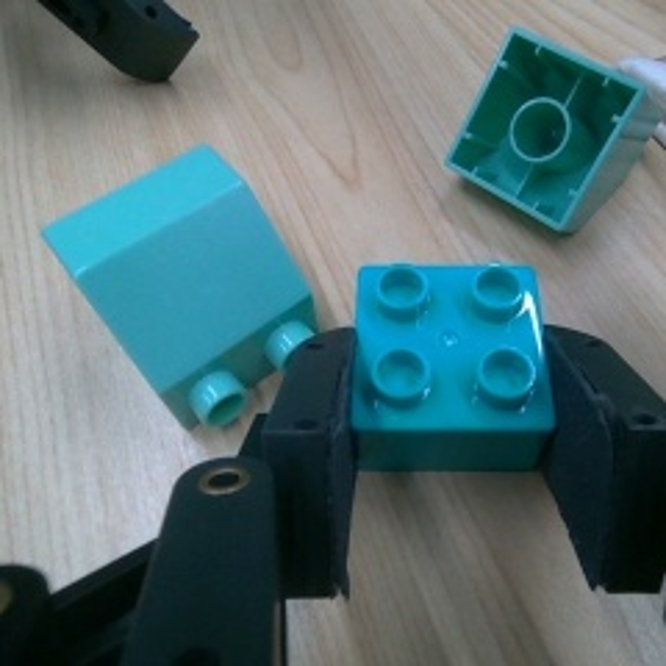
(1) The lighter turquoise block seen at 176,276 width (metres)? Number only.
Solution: 0.031
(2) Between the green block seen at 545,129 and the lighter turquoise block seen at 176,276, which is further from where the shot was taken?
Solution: green block
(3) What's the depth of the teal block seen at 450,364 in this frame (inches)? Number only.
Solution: 3.5
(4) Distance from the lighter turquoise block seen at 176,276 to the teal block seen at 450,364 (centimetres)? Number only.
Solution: 4.7
